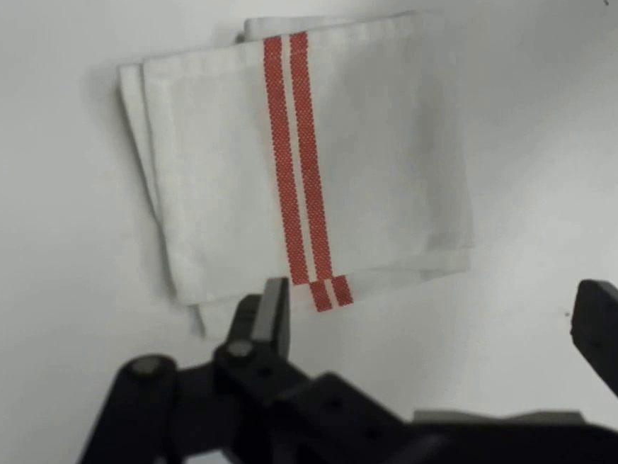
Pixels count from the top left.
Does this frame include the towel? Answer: Yes.
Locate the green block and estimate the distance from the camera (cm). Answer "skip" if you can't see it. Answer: skip
